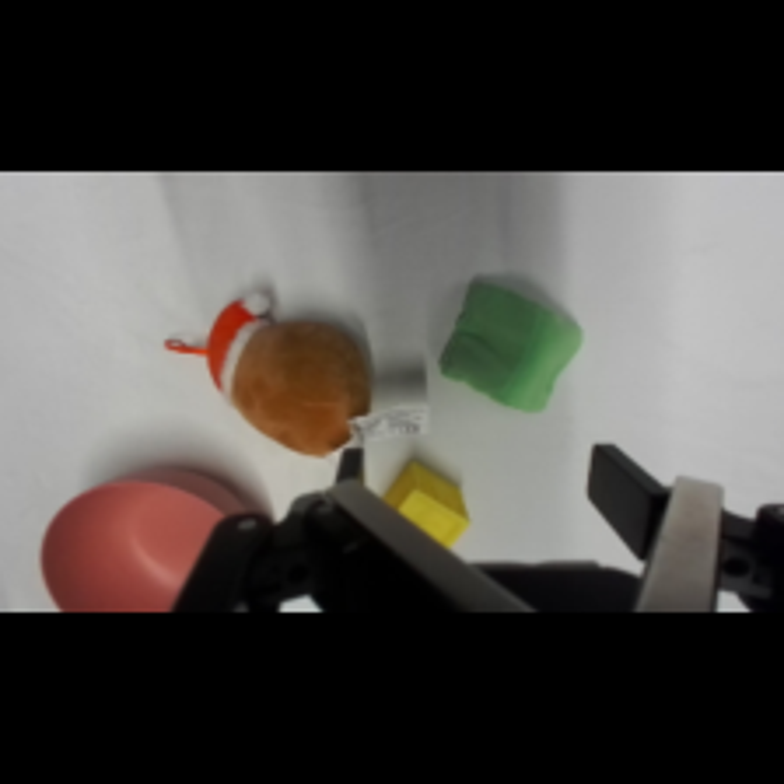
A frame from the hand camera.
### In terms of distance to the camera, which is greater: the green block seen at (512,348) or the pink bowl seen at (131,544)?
The pink bowl is deeper.

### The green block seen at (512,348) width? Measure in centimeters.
It's about 7.9 centimeters across.

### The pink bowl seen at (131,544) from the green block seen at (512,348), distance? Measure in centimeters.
Looks like 37.8 centimeters.

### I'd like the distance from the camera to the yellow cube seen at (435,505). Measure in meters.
I'd estimate 0.334 meters.

